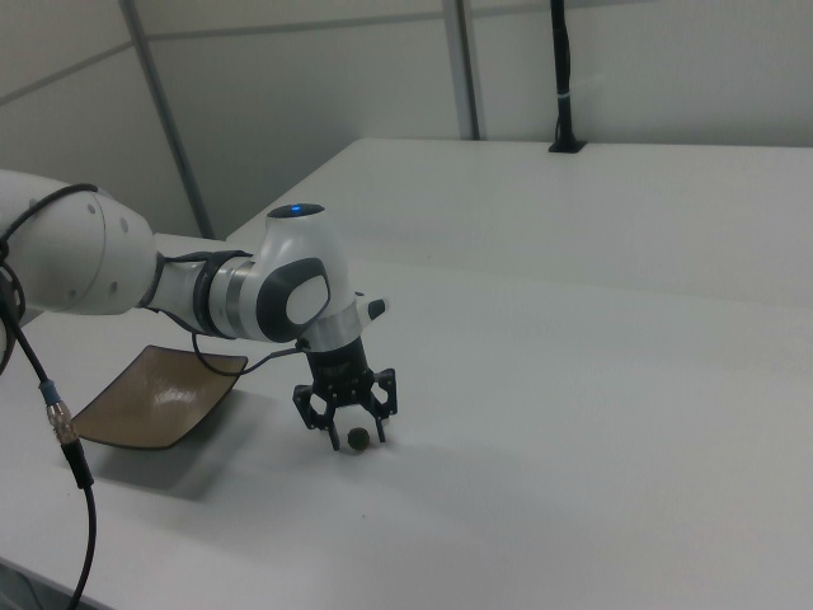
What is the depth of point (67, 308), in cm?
65.4
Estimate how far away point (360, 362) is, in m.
0.995
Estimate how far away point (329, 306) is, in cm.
93.4
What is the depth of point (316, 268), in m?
0.883
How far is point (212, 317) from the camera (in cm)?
87.3
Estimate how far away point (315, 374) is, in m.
0.992
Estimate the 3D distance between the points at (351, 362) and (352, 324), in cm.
5.3
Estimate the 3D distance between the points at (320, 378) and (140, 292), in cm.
34.4
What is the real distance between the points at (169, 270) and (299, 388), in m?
0.264
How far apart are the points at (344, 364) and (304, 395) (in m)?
0.093
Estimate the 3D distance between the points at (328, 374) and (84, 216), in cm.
42.0
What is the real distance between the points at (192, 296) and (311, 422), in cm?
26.2
